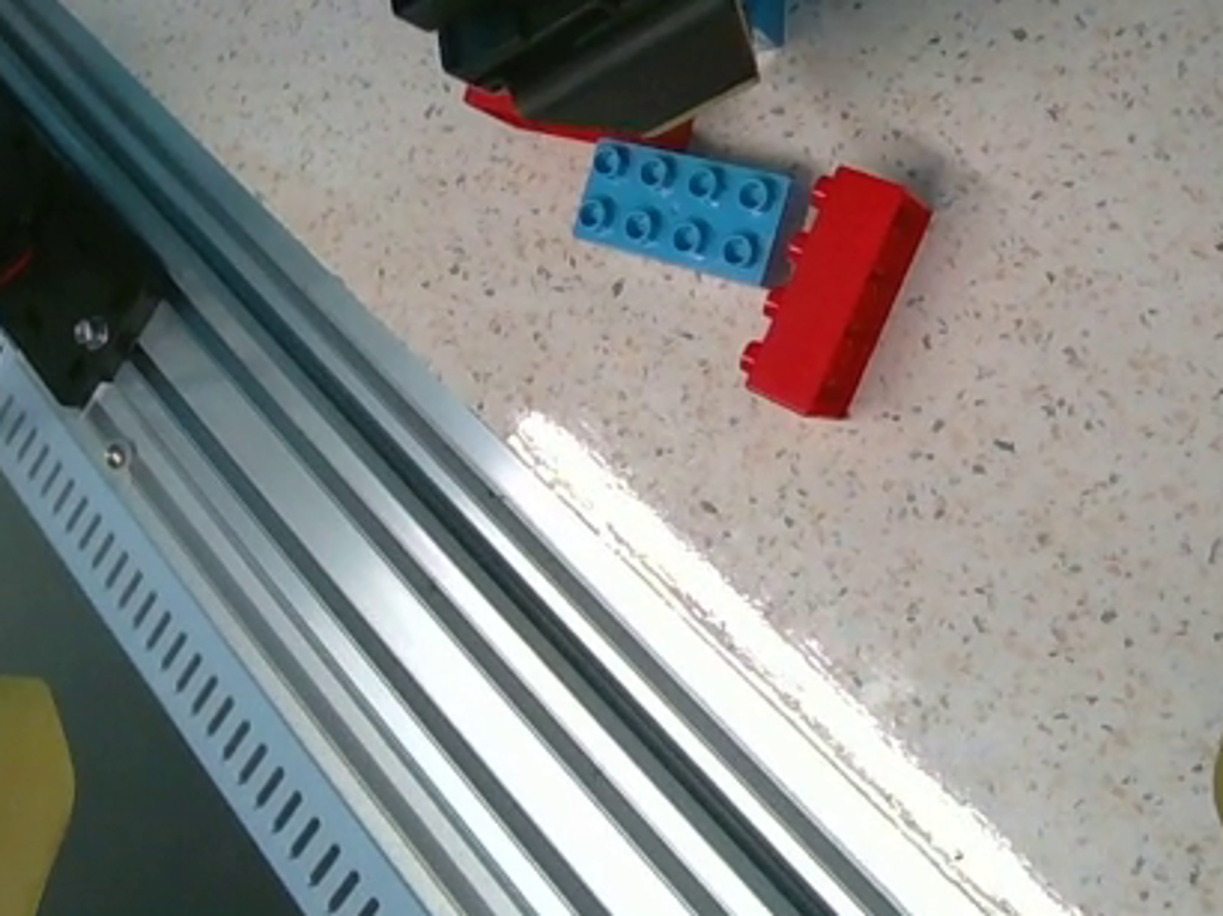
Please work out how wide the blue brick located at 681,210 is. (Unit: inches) Looks like 1.2 inches.
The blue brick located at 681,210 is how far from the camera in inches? About 13.2 inches from the camera.
